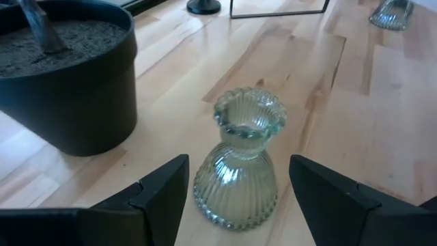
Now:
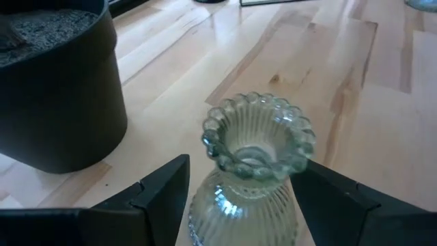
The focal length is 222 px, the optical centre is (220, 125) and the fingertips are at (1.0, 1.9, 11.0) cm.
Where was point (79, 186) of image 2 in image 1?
[99, 167]
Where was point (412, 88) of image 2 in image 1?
[369, 92]
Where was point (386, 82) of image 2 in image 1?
[350, 87]
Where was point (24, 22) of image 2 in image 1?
[59, 30]
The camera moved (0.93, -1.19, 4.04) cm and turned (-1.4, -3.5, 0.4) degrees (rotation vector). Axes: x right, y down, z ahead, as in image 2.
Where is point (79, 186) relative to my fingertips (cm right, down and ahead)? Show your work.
Same point in image 1: (99, 167)
Lens distortion: small
Corrected for the turn = (99, 167) rotated by (1.4, 3.5, -0.4) degrees = (117, 161)
Shift in x = 117 - 79 = 38 px
Pixels from centre = 117 - 220 = -103 px
Depth = (focal length * move right - pixels from centre * move ahead) / shift = (222 * 0.93 - (-103) * 4.04) / 38 = (206.46 - (-416.12)) / 38 = 622.58 / 38 = 16.4 cm
Right of the camera ~ -10.6 cm
Down from the camera ~ 4.6 cm
Offset = (right, down, depth) - fingertips = (-10.6, 4.6, 16.4) - (1.0, 1.9, 11.0) = (-11.6, 2.7, 5.4) cm
Is that point where the fingertips would close? no
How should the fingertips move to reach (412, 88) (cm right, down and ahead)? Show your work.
Same point in image 1: (369, 92)
Lens distortion: small
Corrected for the turn = (369, 92) rotated by (1.4, 3.5, -0.4) degrees = (390, 84)
Shift in x = 390 - 412 = -22 px
Pixels from centre = 390 - 220 = 170 px
Depth = (focal length * move right - pixels from centre * move ahead) / shift = (222 * 0.93 - 170 * 4.04) / (-22) = (206.46 - 686.8) / (-22) = -480.34 / (-22) = 21.8 cm
Right of the camera ~ 19.1 cm
Down from the camera ~ -3.7 cm
Offset = (right, down, depth) - fingertips = (19.1, -3.7, 21.8) - (1.0, 1.9, 11.0) = (18.1, -5.6, 10.8) cm
Is that point where the fingertips would close? no
